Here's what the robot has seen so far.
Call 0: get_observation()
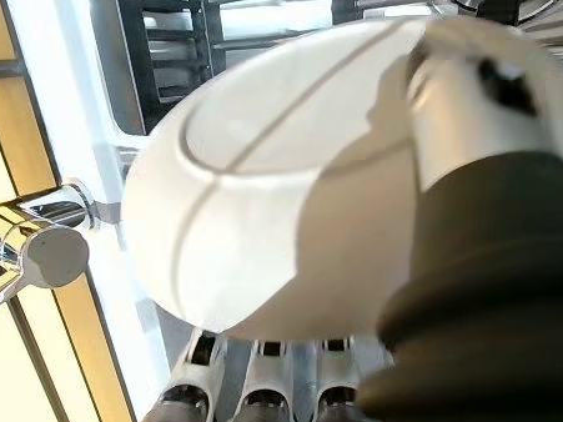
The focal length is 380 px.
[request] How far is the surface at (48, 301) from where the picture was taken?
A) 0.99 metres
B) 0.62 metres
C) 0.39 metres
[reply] C
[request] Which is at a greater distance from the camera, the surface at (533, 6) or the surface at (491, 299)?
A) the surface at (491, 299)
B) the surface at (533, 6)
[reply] B
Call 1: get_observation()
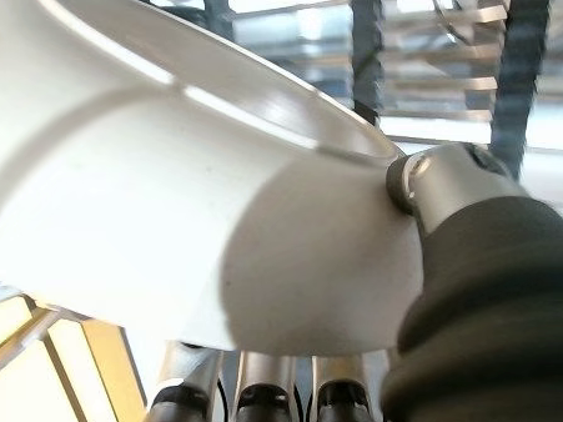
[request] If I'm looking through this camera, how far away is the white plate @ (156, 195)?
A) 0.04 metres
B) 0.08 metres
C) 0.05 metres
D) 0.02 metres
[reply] B
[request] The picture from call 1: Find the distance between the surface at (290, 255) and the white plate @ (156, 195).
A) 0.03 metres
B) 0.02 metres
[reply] A
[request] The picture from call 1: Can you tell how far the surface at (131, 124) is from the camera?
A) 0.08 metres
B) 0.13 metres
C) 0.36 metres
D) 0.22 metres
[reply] A
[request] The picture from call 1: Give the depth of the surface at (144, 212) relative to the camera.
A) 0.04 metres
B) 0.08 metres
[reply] B
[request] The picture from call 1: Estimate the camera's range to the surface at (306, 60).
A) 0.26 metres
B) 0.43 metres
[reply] A
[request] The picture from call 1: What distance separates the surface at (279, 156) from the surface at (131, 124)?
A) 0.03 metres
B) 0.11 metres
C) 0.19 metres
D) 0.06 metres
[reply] A
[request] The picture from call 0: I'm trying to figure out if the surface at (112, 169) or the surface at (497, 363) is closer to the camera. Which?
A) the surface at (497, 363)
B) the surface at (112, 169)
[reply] A
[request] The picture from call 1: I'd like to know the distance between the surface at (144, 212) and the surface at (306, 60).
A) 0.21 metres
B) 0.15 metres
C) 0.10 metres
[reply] A
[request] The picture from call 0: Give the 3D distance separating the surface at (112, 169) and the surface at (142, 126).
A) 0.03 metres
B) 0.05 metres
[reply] B
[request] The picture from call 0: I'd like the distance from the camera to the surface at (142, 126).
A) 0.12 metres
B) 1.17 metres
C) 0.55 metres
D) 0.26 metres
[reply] D
